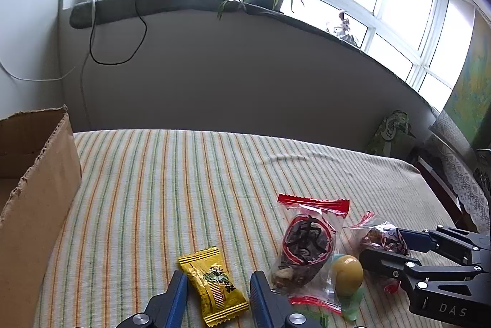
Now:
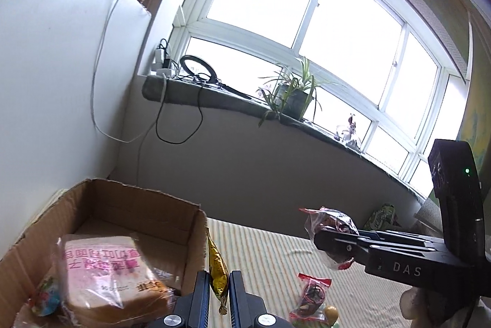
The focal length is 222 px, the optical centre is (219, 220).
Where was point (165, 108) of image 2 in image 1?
[100, 30]
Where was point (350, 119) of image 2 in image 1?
[341, 15]
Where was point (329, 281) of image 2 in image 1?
[343, 206]
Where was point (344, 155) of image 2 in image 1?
[339, 49]
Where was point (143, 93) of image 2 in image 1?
[71, 24]
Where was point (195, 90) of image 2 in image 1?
[131, 1]
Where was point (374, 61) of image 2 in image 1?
out of view
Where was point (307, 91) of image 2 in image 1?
out of view
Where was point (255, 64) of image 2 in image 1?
out of view
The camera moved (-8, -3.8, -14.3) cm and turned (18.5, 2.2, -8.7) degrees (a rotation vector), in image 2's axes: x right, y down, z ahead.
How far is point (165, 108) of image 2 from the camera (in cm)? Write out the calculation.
Same point in image 1: (100, 30)
Lens distortion: too large to triangulate
Depth ~ 60.0 cm
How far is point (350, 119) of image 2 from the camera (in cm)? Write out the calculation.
Same point in image 1: (341, 15)
Lens distortion: too large to triangulate
Depth ~ 84.0 cm
